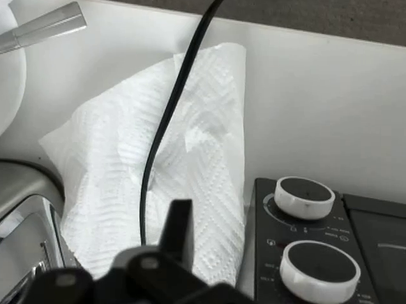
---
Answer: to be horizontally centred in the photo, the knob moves left.
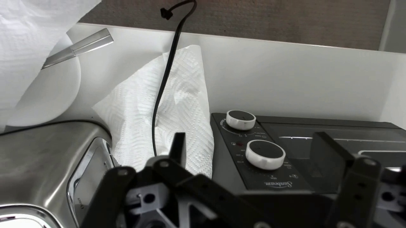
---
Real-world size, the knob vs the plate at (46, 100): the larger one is the plate.
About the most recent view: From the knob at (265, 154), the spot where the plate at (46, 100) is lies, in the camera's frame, 290 mm to the left, 64 mm up and 85 mm forward.
